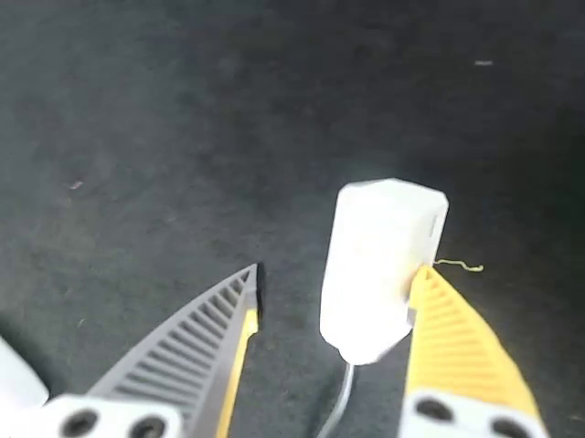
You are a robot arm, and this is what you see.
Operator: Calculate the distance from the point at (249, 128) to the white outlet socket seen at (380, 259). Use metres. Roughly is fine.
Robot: 0.08
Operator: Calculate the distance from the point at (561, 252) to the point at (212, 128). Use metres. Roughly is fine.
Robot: 0.13
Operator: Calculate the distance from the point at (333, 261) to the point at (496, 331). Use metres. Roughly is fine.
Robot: 0.07
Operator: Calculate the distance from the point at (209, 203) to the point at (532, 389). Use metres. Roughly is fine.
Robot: 0.14
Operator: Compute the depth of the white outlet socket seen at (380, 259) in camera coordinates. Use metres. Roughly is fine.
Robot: 0.12
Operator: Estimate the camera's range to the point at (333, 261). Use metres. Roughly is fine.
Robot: 0.13
